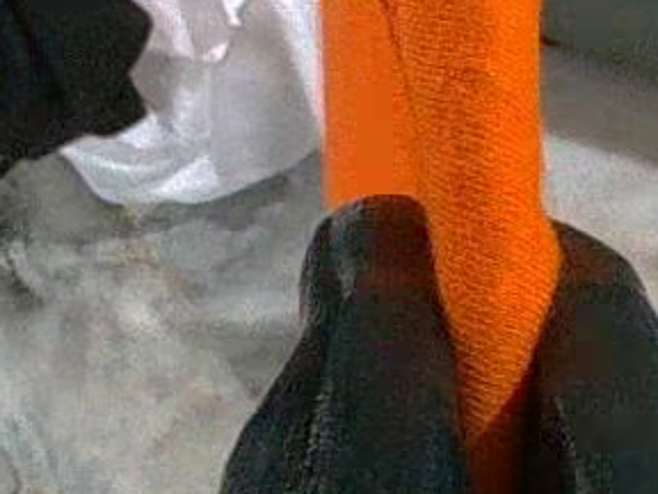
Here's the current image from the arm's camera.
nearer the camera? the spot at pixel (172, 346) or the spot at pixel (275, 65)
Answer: The spot at pixel (275, 65) is the nearer one.
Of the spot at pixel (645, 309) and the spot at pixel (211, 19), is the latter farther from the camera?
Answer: yes
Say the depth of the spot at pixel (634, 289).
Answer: I'd say 7.0 cm.
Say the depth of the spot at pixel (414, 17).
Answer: Roughly 7.3 cm from the viewpoint.
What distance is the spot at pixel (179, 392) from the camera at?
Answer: The camera is 99.6 cm from the spot at pixel (179, 392).
